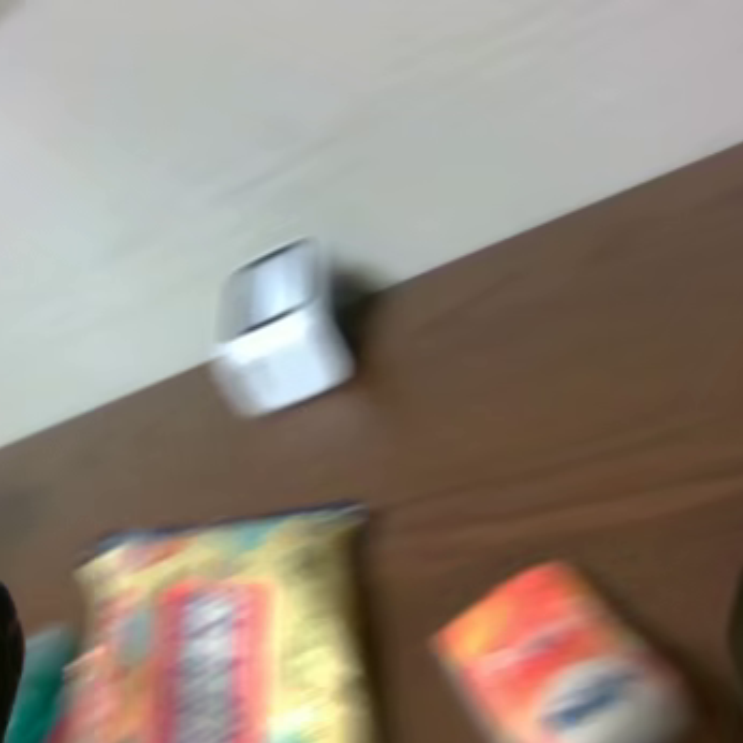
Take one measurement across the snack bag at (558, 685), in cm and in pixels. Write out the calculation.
Physical span ≈ 5.7 cm
Opposite edges: (492, 735), (630, 632)
Span in the image = √((630 - 492)² + (735 - 632)²) = 172 px
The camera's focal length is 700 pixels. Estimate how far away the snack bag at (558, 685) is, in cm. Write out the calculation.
Distance = focal length × physical span / span in the image = 700 × 5.7 / 172 = 23.2 cm
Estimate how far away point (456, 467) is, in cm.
37.3
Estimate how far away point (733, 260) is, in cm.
38.8
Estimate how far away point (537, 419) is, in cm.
36.9
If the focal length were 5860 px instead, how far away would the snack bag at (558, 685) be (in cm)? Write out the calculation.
Distance = focal length × physical span / span in the image = 5860 × 5.7 / 172 = 194.2 cm
